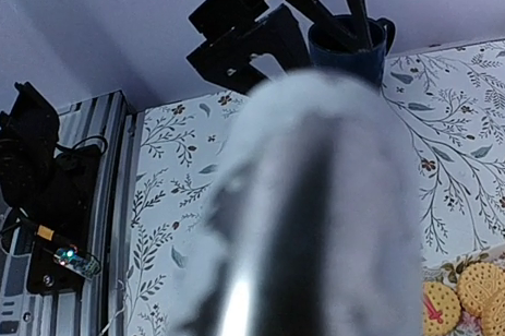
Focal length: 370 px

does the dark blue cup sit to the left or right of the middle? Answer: right
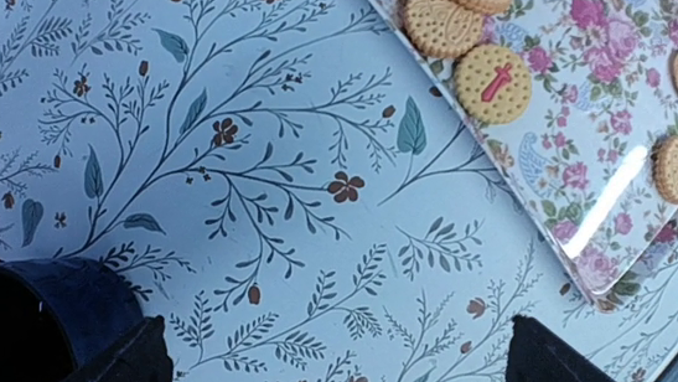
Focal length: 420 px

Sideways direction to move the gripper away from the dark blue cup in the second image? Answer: right
